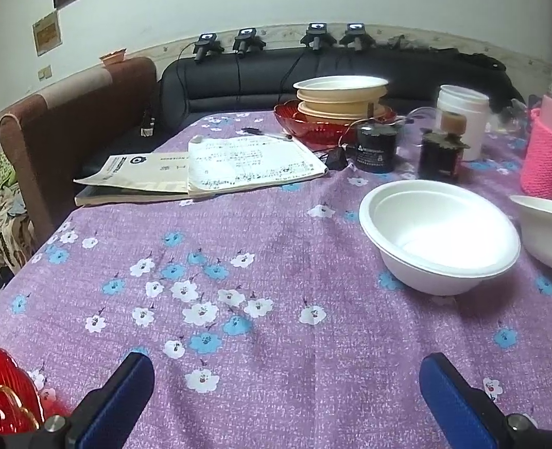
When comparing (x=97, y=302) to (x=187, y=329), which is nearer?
(x=187, y=329)

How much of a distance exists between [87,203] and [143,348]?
0.250 meters

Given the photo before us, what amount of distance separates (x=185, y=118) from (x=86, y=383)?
1.435 meters

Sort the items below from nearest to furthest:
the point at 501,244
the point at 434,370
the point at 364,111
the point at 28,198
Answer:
the point at 434,370 → the point at 501,244 → the point at 364,111 → the point at 28,198

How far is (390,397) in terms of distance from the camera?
153 millimetres

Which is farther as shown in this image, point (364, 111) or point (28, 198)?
point (28, 198)

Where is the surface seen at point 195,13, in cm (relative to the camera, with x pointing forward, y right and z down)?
(138.8, -43.2, -114.1)

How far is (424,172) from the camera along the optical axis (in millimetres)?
366

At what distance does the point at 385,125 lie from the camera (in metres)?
0.382

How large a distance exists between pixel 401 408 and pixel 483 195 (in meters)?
0.295

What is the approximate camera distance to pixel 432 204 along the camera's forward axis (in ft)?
0.856

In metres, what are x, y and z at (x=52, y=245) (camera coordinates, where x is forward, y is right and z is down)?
(0.294, -0.253, 0.016)

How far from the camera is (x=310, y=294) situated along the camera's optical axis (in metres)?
0.226

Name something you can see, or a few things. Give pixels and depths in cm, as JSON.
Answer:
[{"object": "white tub", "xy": [472, 117], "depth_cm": 37.2}, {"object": "white bowl", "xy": [440, 235], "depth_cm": 25.7}, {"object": "booklet", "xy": [207, 168], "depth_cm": 40.4}, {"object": "red dish", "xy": [313, 129], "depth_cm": 43.7}]

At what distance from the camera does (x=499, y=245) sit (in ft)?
0.653

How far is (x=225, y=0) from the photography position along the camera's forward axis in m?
1.331

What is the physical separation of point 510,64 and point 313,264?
69.18 inches

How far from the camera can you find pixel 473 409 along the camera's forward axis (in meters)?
0.064
